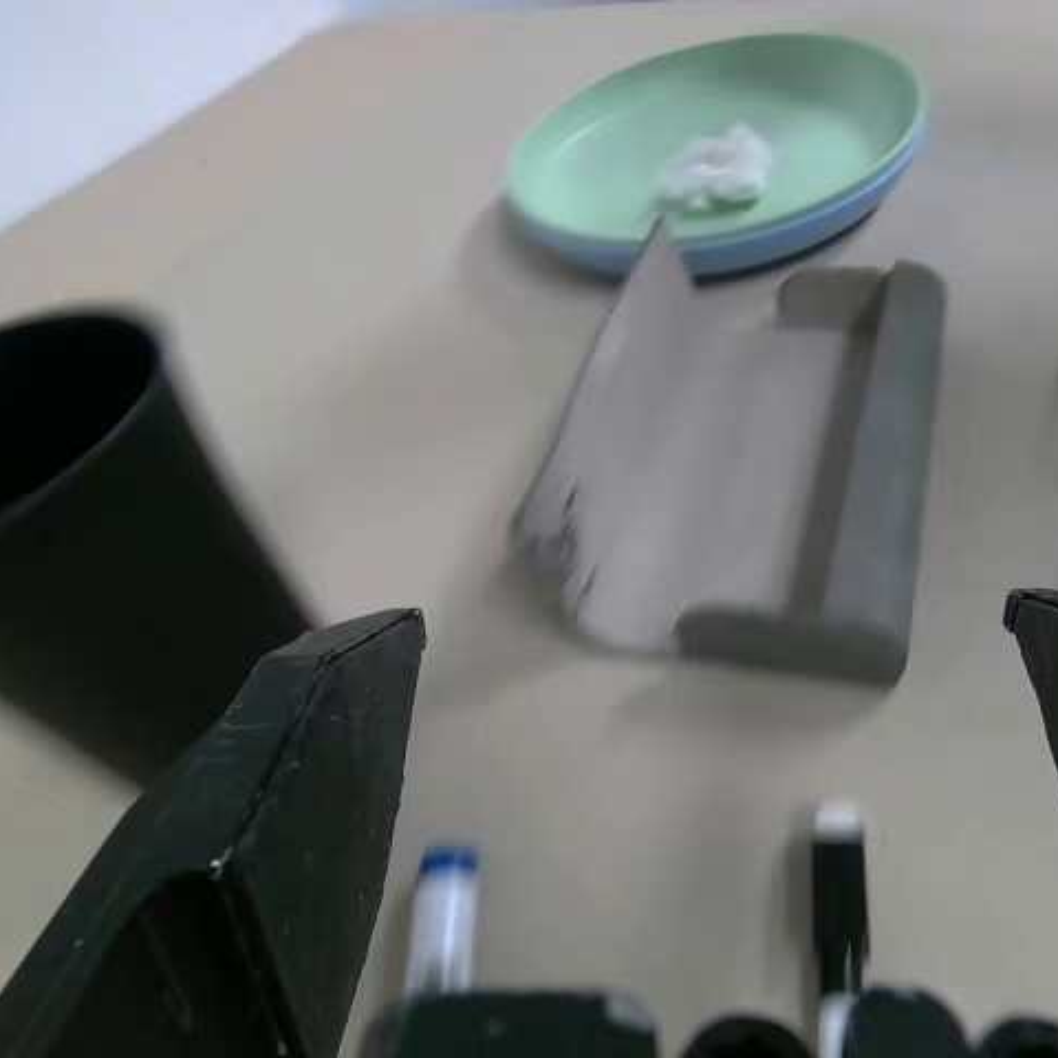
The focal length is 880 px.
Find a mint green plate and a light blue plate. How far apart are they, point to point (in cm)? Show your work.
Mint green plate: pixel (810, 115), depth: about 40.3 cm
Light blue plate: pixel (818, 228), depth: about 32.9 cm
Gap across the image: about 8.0 cm
Depth gap = 40.3 - 32.9 = 7.4 cm
Total distance = sqrt(gap across the image^2 + depth gap^2) = sqrt(8.0^2 + 7.4^2) = 10.9 cm
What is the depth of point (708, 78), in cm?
43.7
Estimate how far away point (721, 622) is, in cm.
20.8
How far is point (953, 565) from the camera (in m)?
0.227
